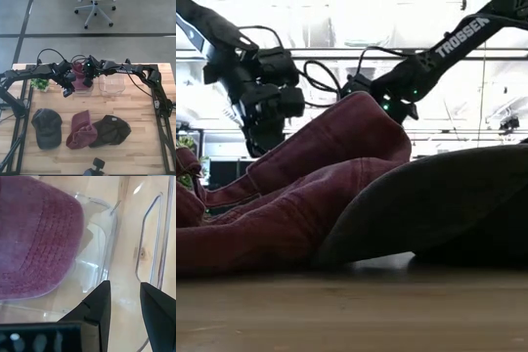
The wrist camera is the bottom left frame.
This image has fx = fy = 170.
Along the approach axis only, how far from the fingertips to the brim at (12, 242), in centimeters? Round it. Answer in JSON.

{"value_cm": 4}

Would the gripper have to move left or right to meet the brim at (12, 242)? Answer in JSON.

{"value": "left"}

